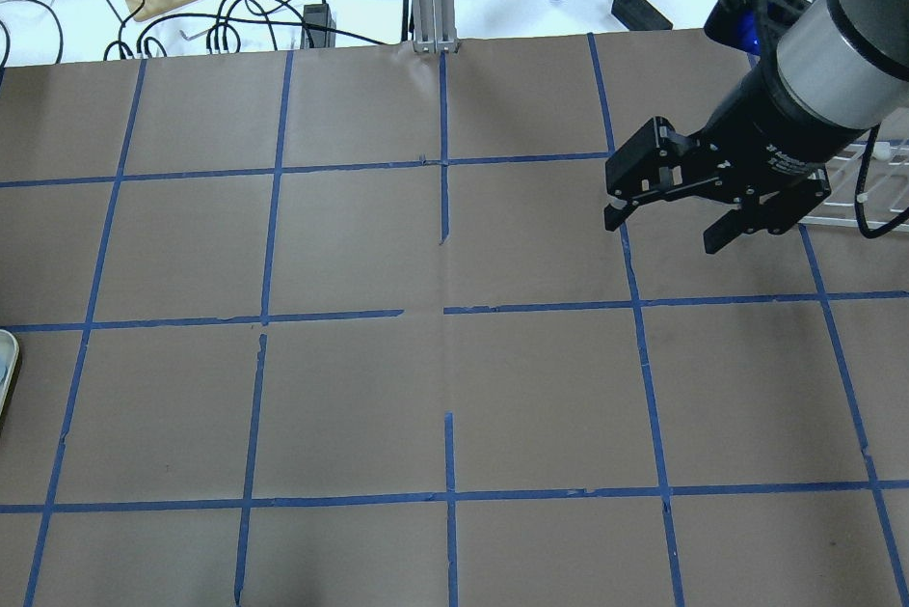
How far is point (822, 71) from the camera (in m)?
0.362
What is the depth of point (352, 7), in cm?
123.2
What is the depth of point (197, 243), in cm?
94.8
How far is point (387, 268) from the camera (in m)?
0.911
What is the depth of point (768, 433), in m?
0.799
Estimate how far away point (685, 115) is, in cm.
99.3
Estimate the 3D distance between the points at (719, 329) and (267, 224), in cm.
62.4
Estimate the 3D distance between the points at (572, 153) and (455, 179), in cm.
17.5
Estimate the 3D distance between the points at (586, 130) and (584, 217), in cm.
14.8
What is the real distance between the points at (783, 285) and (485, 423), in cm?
42.7
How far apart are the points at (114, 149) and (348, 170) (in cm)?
37.0
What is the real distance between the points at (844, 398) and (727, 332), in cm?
15.2
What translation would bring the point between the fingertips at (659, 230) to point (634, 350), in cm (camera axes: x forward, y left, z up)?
30.0, -7.0, -11.1
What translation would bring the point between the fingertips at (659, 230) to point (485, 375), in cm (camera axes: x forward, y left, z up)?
29.4, 11.8, -14.2
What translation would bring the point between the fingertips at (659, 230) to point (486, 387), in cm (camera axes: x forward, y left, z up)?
28.9, 11.8, -15.6
